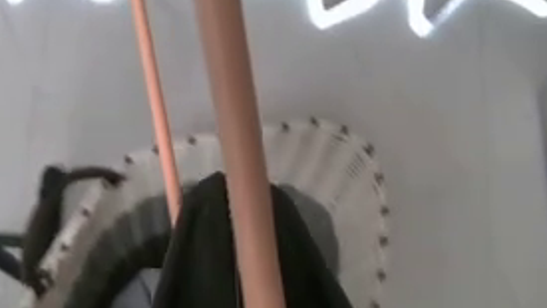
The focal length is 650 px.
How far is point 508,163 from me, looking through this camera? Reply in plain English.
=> The estimated depth of point 508,163 from the camera is 1.21 meters.
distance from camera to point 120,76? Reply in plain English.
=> Point 120,76 has a depth from the camera of 1.15 meters.
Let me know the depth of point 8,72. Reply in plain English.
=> The camera is separated from point 8,72 by 1.12 meters.
